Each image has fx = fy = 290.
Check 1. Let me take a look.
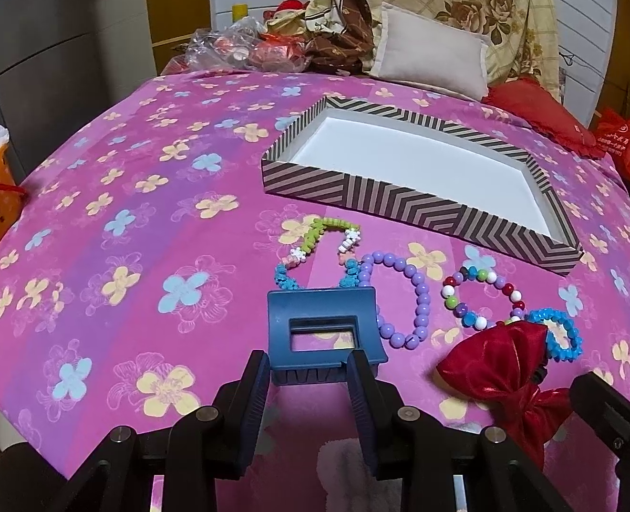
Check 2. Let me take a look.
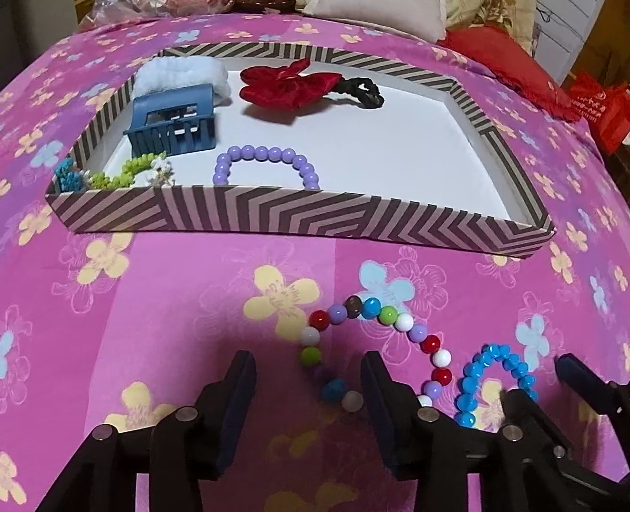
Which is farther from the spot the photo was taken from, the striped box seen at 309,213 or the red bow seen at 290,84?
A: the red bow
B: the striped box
A
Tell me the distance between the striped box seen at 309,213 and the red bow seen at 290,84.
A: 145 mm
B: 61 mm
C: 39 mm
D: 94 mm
A
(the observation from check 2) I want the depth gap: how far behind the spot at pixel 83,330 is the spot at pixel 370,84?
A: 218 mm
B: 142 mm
B
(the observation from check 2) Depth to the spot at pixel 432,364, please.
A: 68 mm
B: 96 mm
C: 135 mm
C
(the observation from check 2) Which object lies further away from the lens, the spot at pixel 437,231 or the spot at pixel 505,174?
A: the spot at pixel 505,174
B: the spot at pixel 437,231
A
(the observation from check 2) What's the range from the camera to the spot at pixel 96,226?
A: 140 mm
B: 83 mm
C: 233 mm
A
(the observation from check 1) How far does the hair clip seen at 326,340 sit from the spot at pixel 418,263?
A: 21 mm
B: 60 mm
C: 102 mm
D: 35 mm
C
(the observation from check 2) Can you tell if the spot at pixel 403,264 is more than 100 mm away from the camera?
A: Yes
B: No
A
